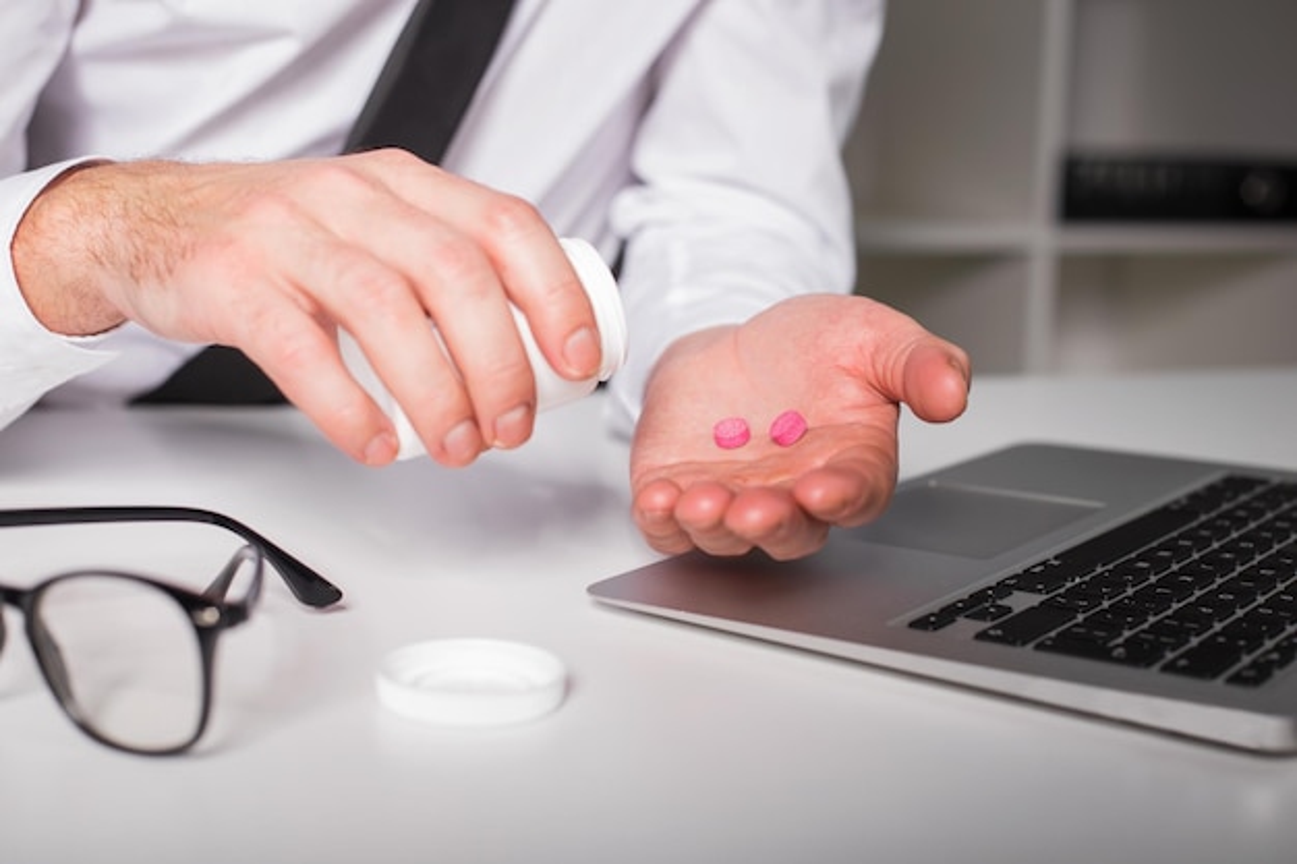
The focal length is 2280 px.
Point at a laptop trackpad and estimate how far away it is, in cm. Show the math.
Position in the image: (968, 519)
Endpoints: (846, 533), (1101, 504)
Size in pixels = sqrt((1101 - 846)^2 + (533 - 504)^2) = 257 px
Actual size ≈ 8.0 cm
Distance = focal length * actual size / size in pixels = 2280 * 8.0 / 257 = 71.0 cm
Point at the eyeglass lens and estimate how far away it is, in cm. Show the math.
Position in the image: (121, 659)
Endpoints: (52, 583), (193, 736)
Size in pixels = sqrt((193 - 52)^2 + (736 - 583)^2) = 208 px
Actual size ≈ 4.9 cm
Distance = focal length * actual size / size in pixels = 2280 * 4.9 / 208 = 53.7 cm
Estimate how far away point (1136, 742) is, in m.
0.543
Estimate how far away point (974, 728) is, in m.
0.552
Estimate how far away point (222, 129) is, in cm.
93.8
